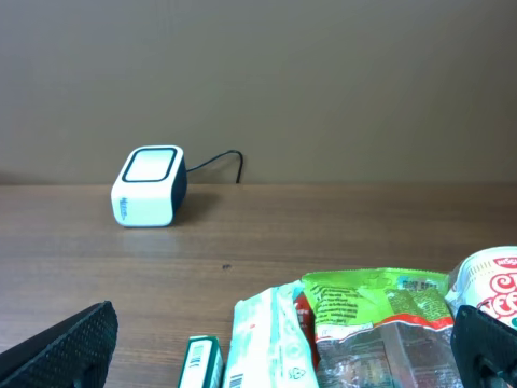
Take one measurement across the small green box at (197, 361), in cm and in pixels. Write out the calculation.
Real size ≈ 2.8 cm
Endpoints: (184, 361), (222, 361)
Size in pixels = 222 − 184 = 38 px
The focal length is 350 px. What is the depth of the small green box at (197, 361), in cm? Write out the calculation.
Depth = focal length × real size / size in pixels = 350 × 2.8 / 38 = 25.8 cm
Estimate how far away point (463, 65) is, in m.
0.53
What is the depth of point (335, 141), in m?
0.60
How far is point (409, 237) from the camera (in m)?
0.46
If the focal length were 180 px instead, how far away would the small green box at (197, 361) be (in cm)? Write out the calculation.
Depth = focal length × real size / size in pixels = 180 × 2.8 / 38 = 13.3 cm
